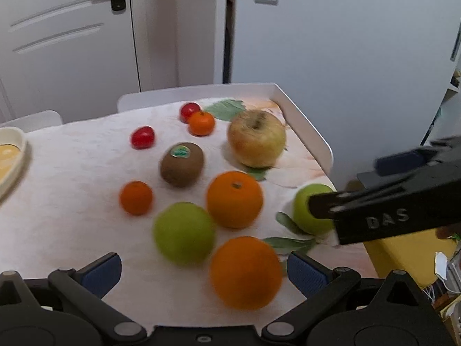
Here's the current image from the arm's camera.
Operator: If tape were laid horizontally from the left edge of the picture, which would it reach using less tape, the apple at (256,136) or the green fruit at (183,228)?
Robot: the green fruit
Operator: Calling sorted(objects, key=lambda o: o.y) on pixel coordinates with y pointing down, which is last, the apple or the green fruit at (183,228)?
Robot: the green fruit
Operator: To guide a person at the camera from the kiwi to the apple, do I say go left or right?
Robot: right
